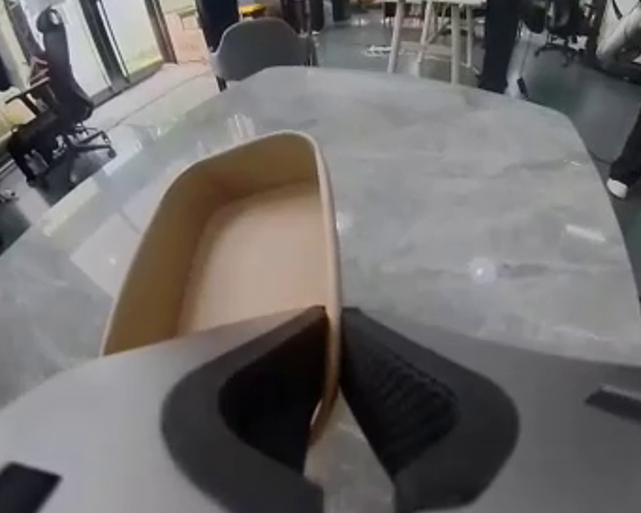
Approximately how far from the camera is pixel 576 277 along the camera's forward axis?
216mm

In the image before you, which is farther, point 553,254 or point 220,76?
point 220,76

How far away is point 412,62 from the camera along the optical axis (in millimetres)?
2297

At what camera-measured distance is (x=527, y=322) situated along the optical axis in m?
0.207

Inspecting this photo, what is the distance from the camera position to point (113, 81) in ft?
8.106

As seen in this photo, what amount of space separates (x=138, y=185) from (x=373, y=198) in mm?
322

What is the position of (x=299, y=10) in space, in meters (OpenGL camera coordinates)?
(-0.327, 3.354, -2.953)

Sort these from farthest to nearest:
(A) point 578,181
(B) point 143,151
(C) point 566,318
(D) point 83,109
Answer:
(D) point 83,109 → (B) point 143,151 → (A) point 578,181 → (C) point 566,318

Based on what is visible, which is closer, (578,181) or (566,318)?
(566,318)

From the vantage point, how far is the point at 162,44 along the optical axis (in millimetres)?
2705

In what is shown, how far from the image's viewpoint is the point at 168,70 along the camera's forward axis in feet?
9.531

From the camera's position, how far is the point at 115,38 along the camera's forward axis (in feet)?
7.243

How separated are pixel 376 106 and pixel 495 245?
0.988 ft

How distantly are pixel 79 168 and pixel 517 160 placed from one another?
2.609 metres

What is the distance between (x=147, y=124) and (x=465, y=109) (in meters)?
2.582

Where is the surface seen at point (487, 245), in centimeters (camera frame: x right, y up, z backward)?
(15.8, 0.4, -25.1)

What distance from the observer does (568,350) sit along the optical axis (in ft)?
0.613

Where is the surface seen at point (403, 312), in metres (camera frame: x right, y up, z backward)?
(0.065, -0.047, -0.230)

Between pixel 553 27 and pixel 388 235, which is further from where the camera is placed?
pixel 553 27

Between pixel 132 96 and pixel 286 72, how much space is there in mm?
3096

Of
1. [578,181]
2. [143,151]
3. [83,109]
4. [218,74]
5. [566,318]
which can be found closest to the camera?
[566,318]

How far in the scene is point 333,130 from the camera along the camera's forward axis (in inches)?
15.21

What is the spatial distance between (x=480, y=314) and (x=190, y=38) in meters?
3.961
